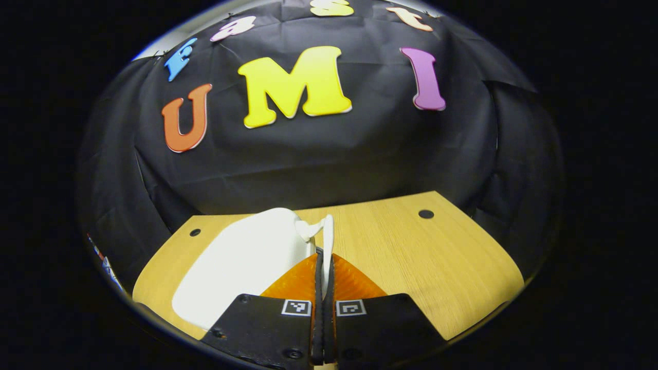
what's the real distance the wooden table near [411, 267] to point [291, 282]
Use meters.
0.338
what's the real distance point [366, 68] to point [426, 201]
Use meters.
0.578
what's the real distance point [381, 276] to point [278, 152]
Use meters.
0.489
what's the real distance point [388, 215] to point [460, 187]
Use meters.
0.415
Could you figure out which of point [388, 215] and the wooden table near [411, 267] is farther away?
point [388, 215]
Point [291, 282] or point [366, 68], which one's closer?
point [291, 282]
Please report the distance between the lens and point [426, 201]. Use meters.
0.547
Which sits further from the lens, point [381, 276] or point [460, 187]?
point [460, 187]
